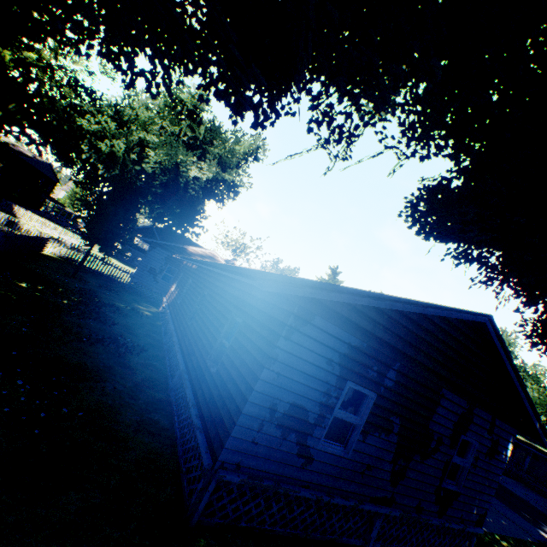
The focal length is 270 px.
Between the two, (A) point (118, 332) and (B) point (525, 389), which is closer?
(B) point (525, 389)

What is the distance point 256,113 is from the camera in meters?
7.21

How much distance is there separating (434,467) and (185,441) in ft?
22.9

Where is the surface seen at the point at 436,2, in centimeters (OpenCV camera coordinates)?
(322, -537, 541)

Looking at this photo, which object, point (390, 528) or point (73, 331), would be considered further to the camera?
point (73, 331)

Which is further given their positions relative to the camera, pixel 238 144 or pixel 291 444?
pixel 238 144

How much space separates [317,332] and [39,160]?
197ft

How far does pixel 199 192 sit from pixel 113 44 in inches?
1442

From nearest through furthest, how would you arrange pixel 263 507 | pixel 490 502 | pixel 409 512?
pixel 263 507 → pixel 409 512 → pixel 490 502

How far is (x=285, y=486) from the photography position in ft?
18.5

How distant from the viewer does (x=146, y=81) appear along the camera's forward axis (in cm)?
577

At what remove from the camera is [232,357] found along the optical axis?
6.75 metres

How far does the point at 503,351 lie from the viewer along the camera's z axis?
25.5ft

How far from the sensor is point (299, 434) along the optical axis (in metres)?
5.80

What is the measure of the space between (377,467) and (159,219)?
131ft

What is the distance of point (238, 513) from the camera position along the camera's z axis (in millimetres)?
5449

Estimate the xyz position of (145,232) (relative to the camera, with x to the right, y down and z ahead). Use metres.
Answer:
(-24.45, -7.77, 52.34)

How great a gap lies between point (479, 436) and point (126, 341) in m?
13.6

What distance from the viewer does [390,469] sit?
7035 mm

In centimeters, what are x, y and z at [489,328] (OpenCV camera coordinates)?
(584, 149, 740)

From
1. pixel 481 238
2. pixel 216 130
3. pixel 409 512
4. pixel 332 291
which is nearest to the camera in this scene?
pixel 332 291

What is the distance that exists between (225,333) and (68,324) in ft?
23.2

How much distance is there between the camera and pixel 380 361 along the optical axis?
6.58 m
